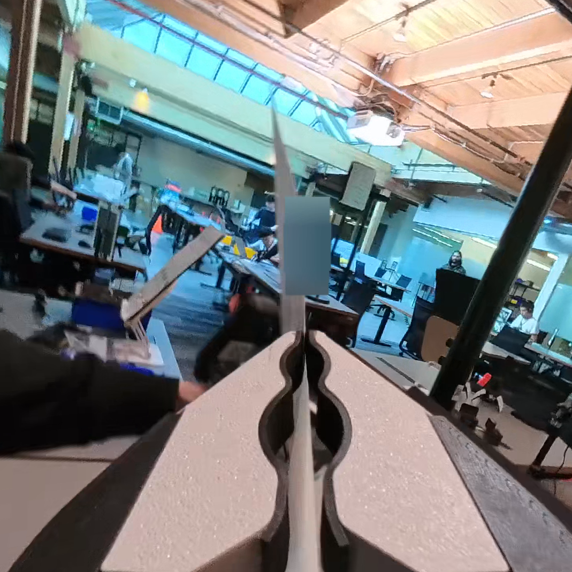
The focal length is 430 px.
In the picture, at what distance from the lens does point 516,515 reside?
0.064 metres

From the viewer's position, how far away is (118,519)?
66 millimetres

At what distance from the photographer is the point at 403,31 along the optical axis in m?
4.519

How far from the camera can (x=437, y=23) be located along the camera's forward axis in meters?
4.504

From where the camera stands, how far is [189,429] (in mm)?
87

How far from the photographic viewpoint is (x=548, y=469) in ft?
4.968

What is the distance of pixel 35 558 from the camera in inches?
2.36

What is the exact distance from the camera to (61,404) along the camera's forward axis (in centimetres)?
44.2
